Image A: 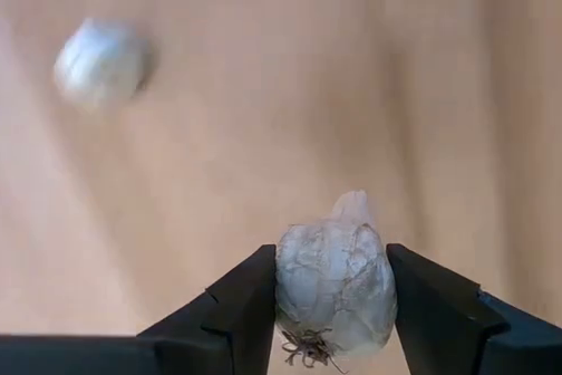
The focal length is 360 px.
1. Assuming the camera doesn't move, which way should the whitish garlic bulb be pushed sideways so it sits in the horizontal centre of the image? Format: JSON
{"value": "right"}
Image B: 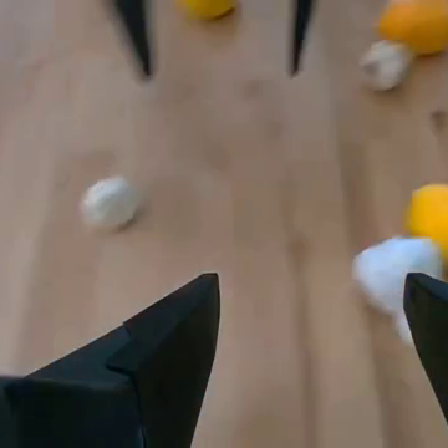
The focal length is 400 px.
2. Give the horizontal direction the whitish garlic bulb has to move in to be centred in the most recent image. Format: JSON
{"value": "left"}
